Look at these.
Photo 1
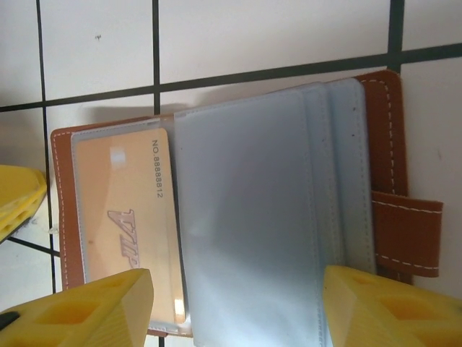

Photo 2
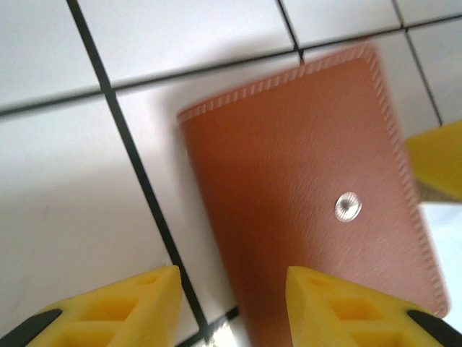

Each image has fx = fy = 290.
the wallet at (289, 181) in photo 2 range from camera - 10 cm
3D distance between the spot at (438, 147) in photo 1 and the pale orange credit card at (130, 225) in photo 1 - 12 cm
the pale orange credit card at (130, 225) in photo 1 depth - 13 cm
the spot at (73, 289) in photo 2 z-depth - 9 cm
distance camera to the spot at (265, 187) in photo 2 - 10 cm
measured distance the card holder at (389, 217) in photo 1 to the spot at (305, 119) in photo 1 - 4 cm
